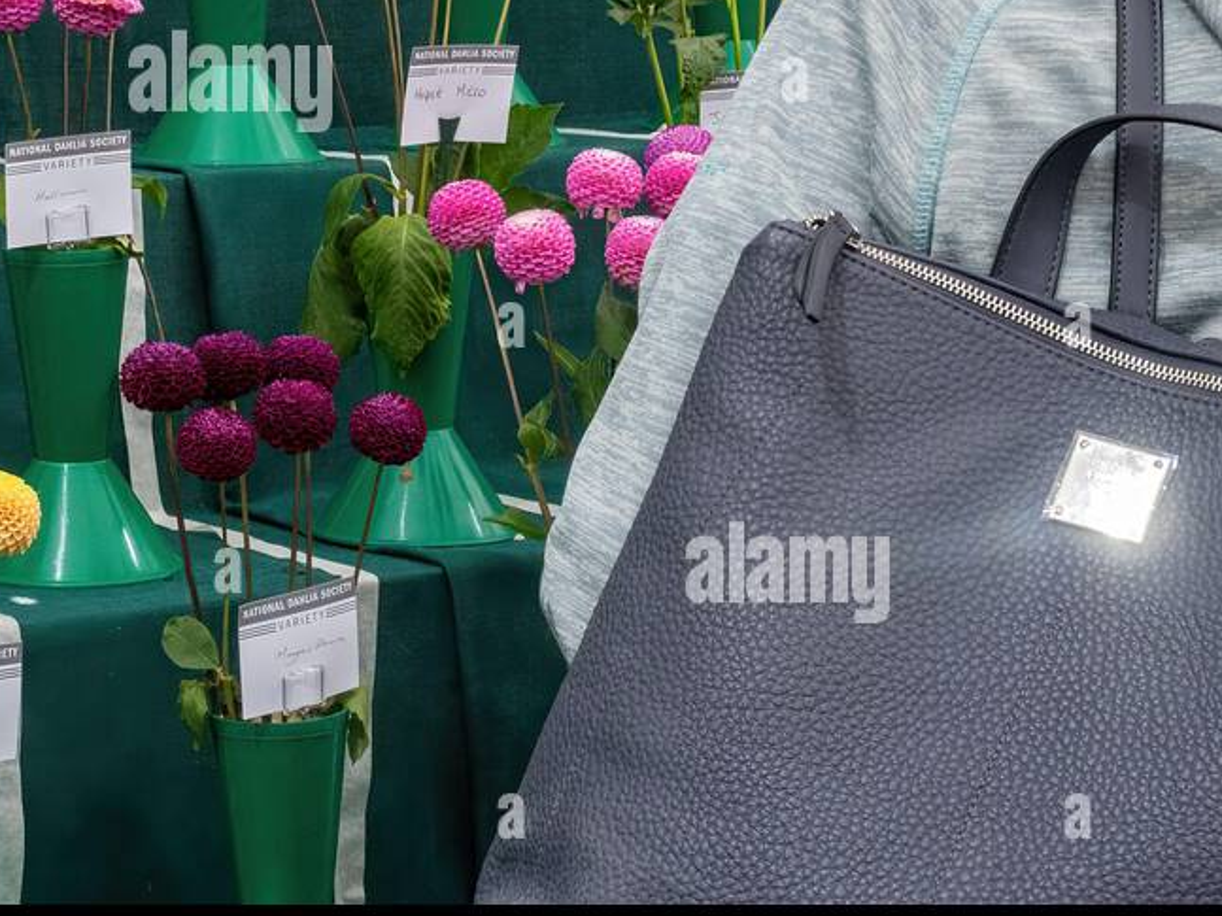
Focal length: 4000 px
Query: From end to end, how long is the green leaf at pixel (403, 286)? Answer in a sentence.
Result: The length of the green leaf at pixel (403, 286) is about 0.3 ft.
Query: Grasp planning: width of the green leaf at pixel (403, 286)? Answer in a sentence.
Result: In reality, the green leaf at pixel (403, 286) is 0.2 ft wide.
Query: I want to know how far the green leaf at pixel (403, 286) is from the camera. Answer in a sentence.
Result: Seen from the camera, the green leaf at pixel (403, 286) lies at a depth of 9.2 ft.
